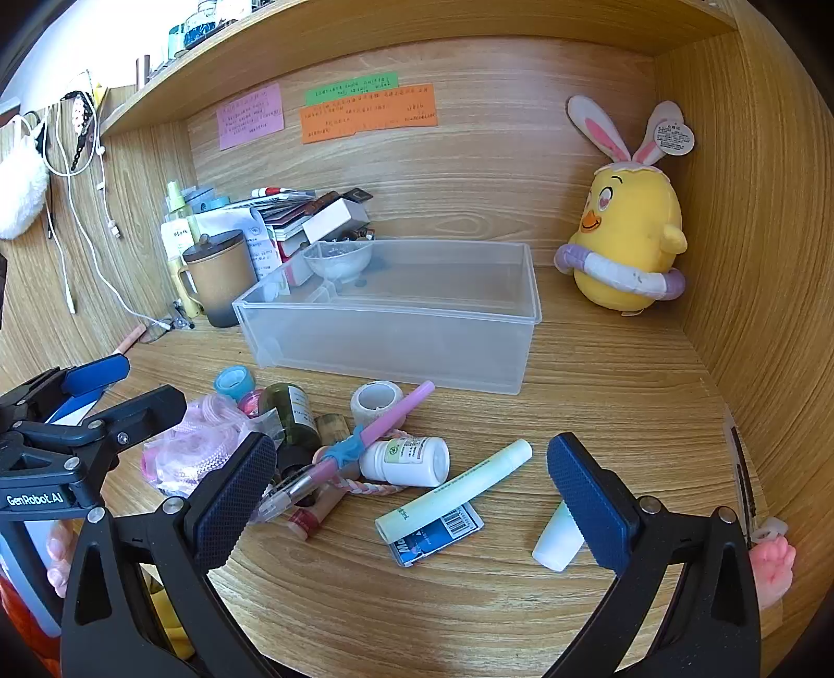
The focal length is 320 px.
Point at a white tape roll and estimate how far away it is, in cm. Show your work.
Location: (376, 403)
Edges: (352, 415), (394, 383)
Size in the image = √((394 - 352)² + (415 - 383)²) = 53 px
Physical size ≈ 3.9 cm
Depth = focal length × physical size / size in the image = 320 × 3.9 / 53 = 23.5 cm
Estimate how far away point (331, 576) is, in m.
0.142
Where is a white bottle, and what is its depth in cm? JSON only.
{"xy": [409, 461], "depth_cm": 16.9}
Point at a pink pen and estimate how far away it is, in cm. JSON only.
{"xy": [360, 445], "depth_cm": 18.3}
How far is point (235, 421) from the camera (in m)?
0.196
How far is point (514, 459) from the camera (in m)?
0.183
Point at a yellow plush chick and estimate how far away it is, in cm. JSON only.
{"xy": [628, 229], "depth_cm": 25.2}
